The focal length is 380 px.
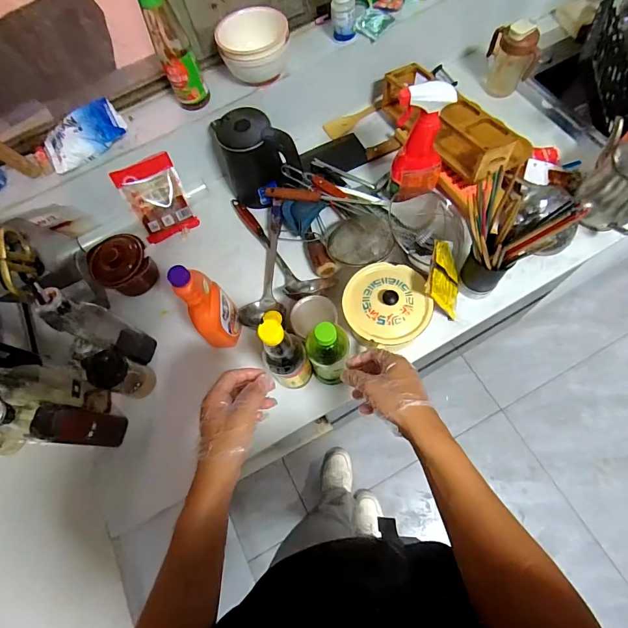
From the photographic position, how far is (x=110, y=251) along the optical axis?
74.0cm

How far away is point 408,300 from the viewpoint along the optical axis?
64.2 cm

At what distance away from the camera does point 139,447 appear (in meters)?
0.71

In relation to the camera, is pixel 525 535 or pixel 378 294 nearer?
pixel 525 535

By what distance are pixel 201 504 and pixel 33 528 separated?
784 mm

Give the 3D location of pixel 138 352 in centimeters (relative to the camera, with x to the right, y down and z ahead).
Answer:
(-33.0, 7.3, 71.2)

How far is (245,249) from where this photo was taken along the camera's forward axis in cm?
83.2

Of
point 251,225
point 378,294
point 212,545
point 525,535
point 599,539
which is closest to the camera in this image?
point 525,535

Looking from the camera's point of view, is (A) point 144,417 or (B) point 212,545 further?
(A) point 144,417

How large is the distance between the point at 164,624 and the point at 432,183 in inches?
32.07

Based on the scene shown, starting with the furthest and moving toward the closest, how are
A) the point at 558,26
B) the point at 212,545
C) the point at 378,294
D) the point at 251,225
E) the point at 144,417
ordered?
the point at 558,26 > the point at 251,225 > the point at 144,417 > the point at 378,294 > the point at 212,545

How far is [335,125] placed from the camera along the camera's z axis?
923 mm

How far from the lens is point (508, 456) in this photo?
4.487ft

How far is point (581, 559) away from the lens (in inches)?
49.70

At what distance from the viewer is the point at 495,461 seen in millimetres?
1371

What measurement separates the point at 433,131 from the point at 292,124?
1.107ft

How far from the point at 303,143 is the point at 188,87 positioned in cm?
27.8

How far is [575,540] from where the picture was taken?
1266mm

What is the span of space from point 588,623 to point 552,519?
4.114 feet

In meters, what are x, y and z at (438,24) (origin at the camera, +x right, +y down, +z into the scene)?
(0.300, -0.699, 0.915)

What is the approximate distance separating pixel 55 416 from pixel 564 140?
116.6cm

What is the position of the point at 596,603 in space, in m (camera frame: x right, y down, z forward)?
(0.910, 0.933, 1.222)

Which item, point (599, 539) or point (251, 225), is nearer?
point (251, 225)
